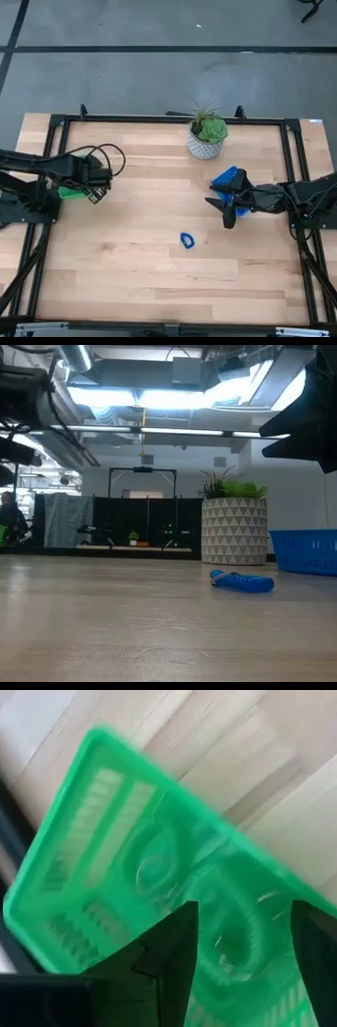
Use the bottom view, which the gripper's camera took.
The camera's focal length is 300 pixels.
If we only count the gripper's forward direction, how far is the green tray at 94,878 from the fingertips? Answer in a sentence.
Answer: Depth-wise, along the approach, the green tray at 94,878 lies in front of the fingers by 7.9 centimetres.
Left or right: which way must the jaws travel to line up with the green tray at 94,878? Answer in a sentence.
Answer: The lateral correction needed for the green tray at 94,878 is to the left.
